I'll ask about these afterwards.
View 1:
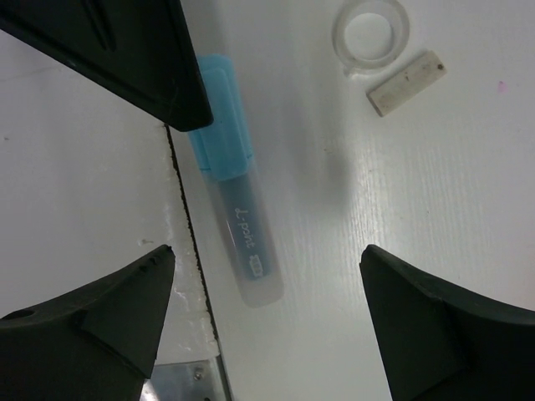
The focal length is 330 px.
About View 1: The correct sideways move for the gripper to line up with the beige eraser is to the right.
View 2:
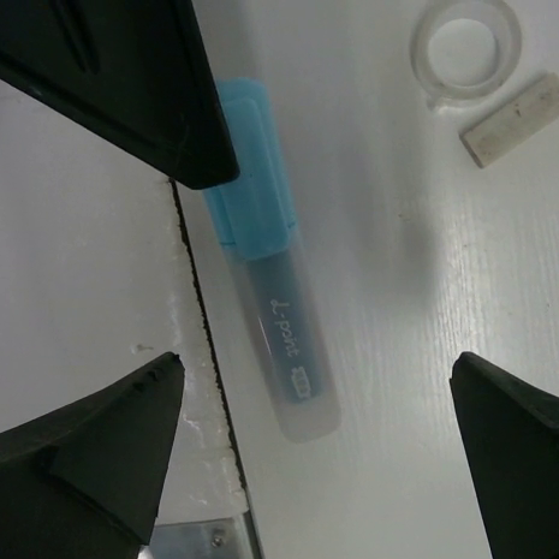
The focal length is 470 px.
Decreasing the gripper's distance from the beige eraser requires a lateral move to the right.
